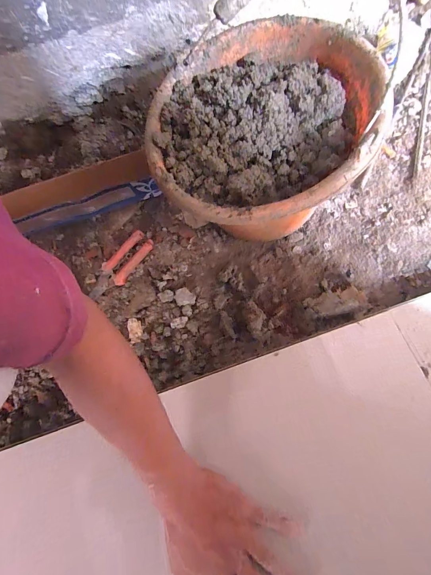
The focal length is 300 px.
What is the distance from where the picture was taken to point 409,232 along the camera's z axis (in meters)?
0.478

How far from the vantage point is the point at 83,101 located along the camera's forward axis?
1.675 ft

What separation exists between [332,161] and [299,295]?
201 millimetres

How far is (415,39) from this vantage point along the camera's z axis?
0.549 m

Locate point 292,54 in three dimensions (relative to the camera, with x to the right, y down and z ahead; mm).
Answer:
(103, -315, 370)

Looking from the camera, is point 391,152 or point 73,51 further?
point 391,152

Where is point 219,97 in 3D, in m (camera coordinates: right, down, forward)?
(0.004, -0.215, 0.311)

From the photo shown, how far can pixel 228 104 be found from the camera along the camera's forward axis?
315 mm

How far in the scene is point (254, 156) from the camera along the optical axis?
0.325 metres

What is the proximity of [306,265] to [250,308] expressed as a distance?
11.0 cm

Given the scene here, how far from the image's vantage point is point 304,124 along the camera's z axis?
1.088 feet

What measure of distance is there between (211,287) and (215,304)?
0.028m

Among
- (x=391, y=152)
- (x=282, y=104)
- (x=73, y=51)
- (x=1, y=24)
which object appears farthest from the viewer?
(x=391, y=152)

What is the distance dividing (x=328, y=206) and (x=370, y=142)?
0.217 metres

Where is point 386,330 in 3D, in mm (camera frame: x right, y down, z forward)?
(229, 54, 419)

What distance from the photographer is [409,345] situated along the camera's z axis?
412 mm

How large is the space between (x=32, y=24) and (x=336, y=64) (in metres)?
0.433

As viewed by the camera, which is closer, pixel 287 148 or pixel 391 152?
pixel 287 148

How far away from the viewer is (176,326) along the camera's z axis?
47.5 cm

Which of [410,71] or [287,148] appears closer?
[287,148]

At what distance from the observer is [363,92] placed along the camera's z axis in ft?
1.113

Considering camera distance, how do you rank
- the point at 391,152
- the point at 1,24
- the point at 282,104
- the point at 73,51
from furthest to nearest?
the point at 391,152, the point at 73,51, the point at 1,24, the point at 282,104

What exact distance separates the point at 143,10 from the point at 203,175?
1.082ft
